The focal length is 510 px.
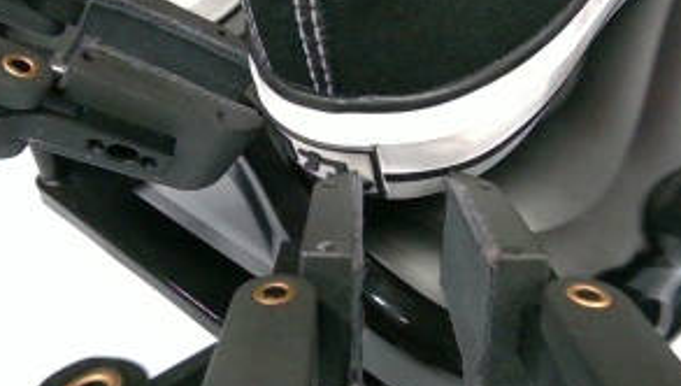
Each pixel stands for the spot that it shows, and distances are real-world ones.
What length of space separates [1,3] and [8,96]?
0.141 ft

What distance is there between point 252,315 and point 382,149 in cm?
5.1

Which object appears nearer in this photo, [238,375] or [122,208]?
[238,375]

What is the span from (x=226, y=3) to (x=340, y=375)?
0.150 m

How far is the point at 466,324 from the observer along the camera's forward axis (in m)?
0.082

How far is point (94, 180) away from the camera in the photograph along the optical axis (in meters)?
0.271

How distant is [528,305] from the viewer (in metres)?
0.072

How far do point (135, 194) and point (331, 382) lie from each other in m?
0.222

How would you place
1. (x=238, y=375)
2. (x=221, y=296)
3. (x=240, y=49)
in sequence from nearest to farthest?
(x=238, y=375)
(x=240, y=49)
(x=221, y=296)

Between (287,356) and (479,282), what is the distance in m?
0.033

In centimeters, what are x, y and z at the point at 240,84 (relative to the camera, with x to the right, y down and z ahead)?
(-2.7, -2.9, 13.5)

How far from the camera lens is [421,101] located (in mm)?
99

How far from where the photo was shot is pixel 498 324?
7.3cm

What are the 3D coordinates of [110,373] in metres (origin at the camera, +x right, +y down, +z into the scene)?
(-0.025, 0.019, 0.056)

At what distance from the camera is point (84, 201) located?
0.864 feet

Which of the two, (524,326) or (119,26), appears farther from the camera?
(119,26)

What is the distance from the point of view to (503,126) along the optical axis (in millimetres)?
102

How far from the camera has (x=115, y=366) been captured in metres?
0.057

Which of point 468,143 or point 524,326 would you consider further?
point 468,143

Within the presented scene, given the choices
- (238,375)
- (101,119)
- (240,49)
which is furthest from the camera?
(240,49)

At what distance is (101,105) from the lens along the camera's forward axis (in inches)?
3.78

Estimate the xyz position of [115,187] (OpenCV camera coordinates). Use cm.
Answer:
(-11.9, -0.3, 26.9)

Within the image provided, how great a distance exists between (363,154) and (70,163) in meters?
0.224
